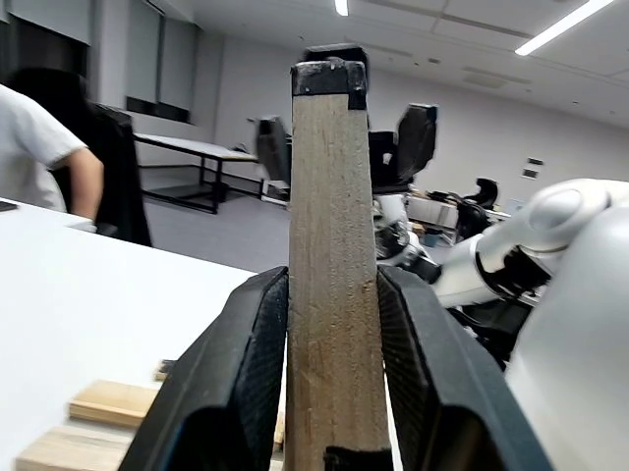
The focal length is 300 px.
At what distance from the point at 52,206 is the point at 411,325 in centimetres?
124.7

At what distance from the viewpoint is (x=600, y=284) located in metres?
0.239

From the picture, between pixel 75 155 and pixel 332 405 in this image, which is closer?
pixel 332 405

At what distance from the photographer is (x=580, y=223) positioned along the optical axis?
0.898 ft

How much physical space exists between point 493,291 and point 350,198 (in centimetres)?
32.7

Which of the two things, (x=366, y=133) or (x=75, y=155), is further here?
(x=75, y=155)

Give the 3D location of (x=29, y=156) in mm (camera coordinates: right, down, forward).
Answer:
(-871, -291, 876)

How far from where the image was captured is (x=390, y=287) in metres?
0.081

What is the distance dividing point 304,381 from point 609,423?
0.256 metres

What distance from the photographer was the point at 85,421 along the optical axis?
0.277 m

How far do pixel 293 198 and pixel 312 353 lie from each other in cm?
5.4

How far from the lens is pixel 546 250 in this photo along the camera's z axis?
0.973ft

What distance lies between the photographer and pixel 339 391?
82 mm

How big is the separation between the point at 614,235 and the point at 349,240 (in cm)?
27.5

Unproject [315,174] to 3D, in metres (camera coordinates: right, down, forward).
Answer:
(-0.003, -0.030, 0.110)

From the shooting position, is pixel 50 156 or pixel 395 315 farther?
pixel 50 156

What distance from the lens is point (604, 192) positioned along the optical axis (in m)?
0.272

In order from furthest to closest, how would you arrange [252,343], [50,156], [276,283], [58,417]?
[50,156] > [58,417] > [276,283] > [252,343]

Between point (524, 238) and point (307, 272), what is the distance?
0.303 metres

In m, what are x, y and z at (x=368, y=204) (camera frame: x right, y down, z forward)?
(0.016, -0.017, 0.104)

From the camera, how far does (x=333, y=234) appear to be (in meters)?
0.100

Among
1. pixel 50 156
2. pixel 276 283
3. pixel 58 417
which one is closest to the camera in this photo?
pixel 276 283

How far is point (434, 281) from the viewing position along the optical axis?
417 millimetres
